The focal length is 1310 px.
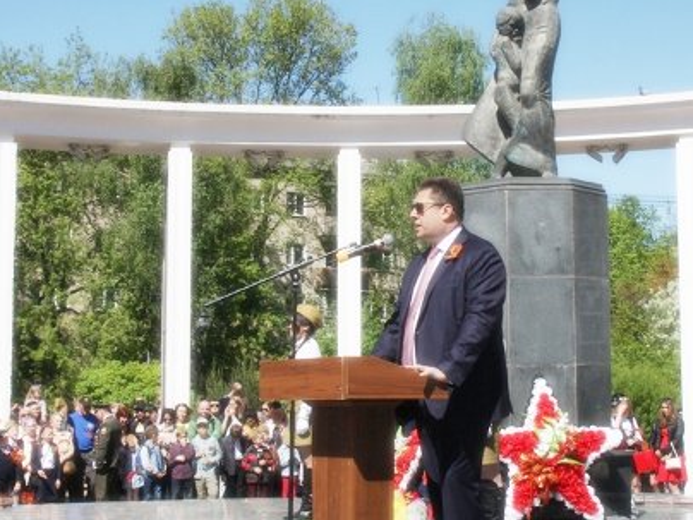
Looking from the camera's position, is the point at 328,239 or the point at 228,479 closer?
the point at 228,479

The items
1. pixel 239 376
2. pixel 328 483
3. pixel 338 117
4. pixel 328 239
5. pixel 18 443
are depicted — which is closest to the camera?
pixel 328 483

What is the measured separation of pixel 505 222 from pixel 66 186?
37.9 metres

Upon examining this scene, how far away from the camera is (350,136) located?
78.9ft

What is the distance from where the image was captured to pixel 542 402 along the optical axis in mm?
9267

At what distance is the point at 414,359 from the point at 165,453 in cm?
1189

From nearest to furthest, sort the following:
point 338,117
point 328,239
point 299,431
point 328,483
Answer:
point 328,483, point 299,431, point 338,117, point 328,239

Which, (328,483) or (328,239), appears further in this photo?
(328,239)

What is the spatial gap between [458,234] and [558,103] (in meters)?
16.9

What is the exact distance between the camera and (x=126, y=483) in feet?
59.7

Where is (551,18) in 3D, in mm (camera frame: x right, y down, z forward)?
(1677, -1979, 10637)

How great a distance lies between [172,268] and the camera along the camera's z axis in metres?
23.2

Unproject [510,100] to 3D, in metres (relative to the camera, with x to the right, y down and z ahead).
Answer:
(1.33, -1.30, 10.60)

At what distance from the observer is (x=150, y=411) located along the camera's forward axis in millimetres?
23527

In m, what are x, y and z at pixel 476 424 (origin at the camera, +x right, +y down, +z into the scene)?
(0.60, 0.77, 6.07)

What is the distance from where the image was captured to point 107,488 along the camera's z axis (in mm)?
18596

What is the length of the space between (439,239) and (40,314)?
40.2 metres

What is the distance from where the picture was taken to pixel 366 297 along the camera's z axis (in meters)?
47.8

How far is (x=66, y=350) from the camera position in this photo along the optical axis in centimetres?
4565

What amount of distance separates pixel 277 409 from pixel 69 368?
29.6 metres

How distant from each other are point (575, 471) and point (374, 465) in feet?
12.7

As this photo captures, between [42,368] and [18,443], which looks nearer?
[18,443]

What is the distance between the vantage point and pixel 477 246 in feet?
20.2
